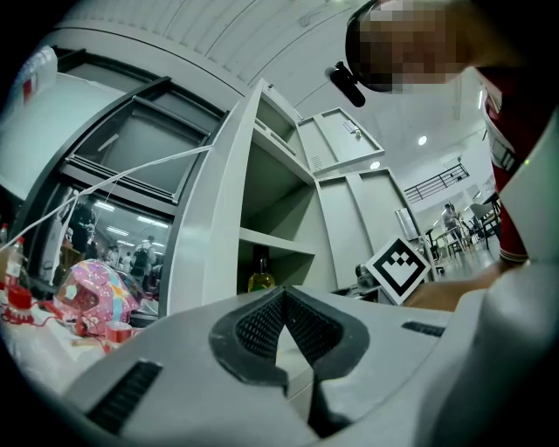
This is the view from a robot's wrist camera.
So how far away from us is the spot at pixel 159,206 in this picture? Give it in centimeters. Roughly 60.7 cm.
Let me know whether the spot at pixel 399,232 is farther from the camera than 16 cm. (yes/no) yes
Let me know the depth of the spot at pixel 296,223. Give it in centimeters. 43.7 cm.
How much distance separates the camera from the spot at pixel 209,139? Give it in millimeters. Approximately 1029 mm.
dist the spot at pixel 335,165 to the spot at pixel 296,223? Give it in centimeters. About 23.4 cm.
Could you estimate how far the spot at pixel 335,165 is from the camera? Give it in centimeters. Roughly 39.8 cm.
